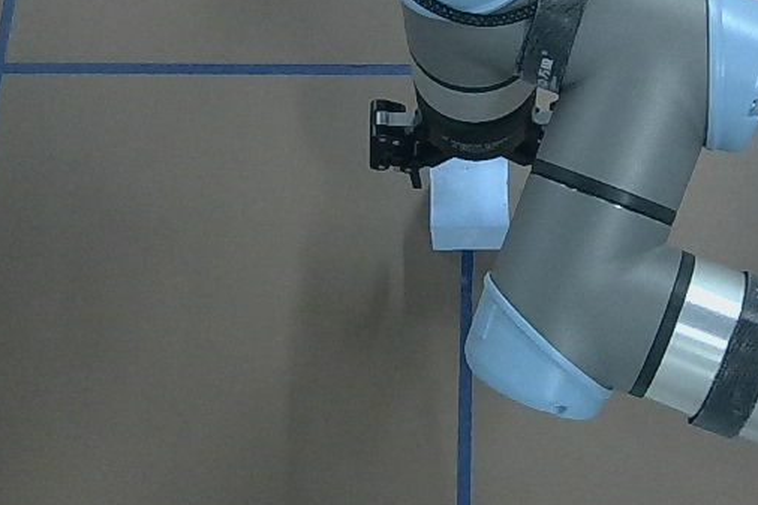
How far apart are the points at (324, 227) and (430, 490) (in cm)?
22.5
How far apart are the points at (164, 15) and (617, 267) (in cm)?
58.0
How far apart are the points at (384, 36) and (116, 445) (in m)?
0.397
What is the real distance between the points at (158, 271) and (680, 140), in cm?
49.8
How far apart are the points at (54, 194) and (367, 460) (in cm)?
33.9
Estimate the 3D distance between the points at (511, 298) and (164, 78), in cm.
51.6
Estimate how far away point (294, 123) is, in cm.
88.2
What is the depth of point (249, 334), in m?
0.818
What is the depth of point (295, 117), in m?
0.884
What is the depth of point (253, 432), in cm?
79.1
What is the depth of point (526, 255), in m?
0.495
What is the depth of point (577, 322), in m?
0.486
